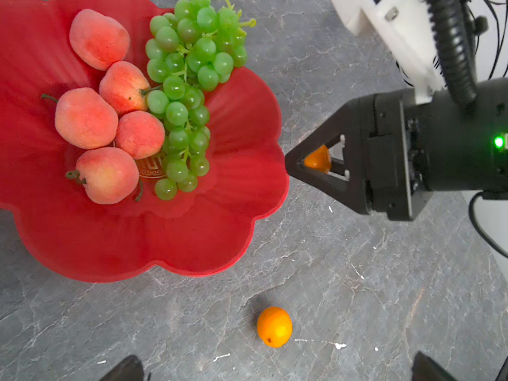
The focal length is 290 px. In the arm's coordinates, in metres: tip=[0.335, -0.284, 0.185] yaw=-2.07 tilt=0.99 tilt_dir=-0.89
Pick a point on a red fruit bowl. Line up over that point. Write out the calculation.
Red fruit bowl: at (0, 152)
Going straight down, the gripper lands at: (169, 350)
Error right in the picture ≈ -0.134 m
Error up in the picture ≈ 0.117 m
Picture right, in the arm's axes = (cos(yaw), sin(yaw)) = (cos(-2.07), sin(-2.07)) = (-0.479, -0.878)
Picture up, in the arm's axes = (-sin(yaw), cos(yaw)) = (0.878, -0.479)
Move = error right · picture right + error up · picture up = -0.134 · (-0.479, -0.878) + 0.117 · (0.878, -0.479) = (0.167, 0.062) m
Target = tip + move = (0.335, -0.284) + (0.167, 0.062) = (0.502, -0.222) m
Length of the move = √(0.167² + 0.062²) = 0.178 m
Lined up before the move (within 0.02 m)? 0.178 ≥ 0.02, so no
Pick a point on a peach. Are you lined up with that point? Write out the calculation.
Peach: at (100, 37)
Going straight down, the gripper lands at: (169, 350)
Error right in the picture ≈ -0.097 m
Error up in the picture ≈ 0.217 m
Picture right, in the arm's axes = (cos(yaw), sin(yaw)) = (cos(-2.07), sin(-2.07)) = (-0.479, -0.878)
Picture up, in the arm's axes = (-sin(yaw), cos(yaw)) = (0.878, -0.479)
Move = error right · picture right + error up · picture up = -0.097 · (-0.479, -0.878) + 0.217 · (0.878, -0.479) = (0.237, -0.019) m
Target = tip + move = (0.335, -0.284) + (0.237, -0.019) = (0.572, -0.303) m
Length of the move = √(0.237² + (-0.019)²) = 0.238 m
Lined up (within 0.02 m)? 0.238 ≥ 0.02, so no
